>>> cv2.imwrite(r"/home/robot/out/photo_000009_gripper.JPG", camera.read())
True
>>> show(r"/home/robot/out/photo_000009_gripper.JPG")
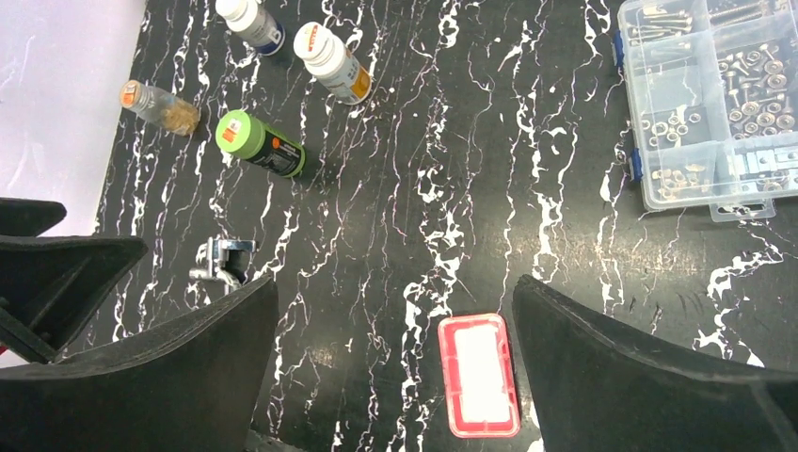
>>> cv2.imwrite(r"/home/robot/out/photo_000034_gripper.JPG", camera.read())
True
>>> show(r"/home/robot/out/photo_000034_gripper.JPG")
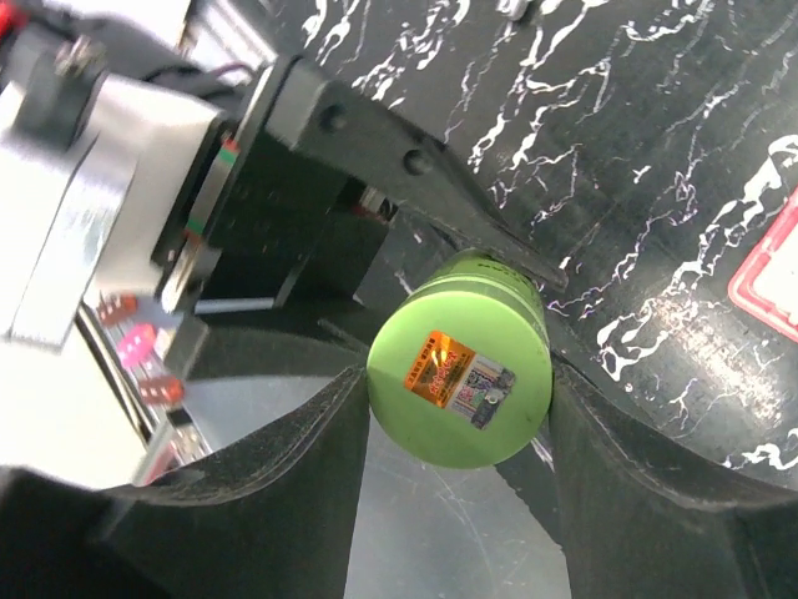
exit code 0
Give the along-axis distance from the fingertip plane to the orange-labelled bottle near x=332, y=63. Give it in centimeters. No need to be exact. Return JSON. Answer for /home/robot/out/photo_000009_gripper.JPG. {"answer_cm": 35}
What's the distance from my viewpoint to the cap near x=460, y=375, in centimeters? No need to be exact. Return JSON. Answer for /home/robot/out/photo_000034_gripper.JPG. {"answer_cm": 14}
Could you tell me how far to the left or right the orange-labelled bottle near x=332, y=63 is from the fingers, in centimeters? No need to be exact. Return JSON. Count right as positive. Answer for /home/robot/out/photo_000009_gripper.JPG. {"right_cm": -7}
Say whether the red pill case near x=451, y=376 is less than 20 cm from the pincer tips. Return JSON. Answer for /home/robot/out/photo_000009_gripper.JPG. {"answer": false}
